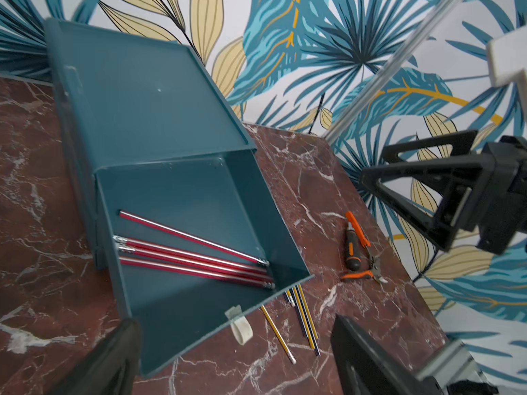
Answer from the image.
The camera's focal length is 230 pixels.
How far forward must the end effector still travel before its fingertips draw level with the yellow pencil at <269, 320>? (in cm)
Answer:
21.5
Whether the yellow pencil at <269, 320> is to the gripper's right. Return a boolean.
Answer:
true
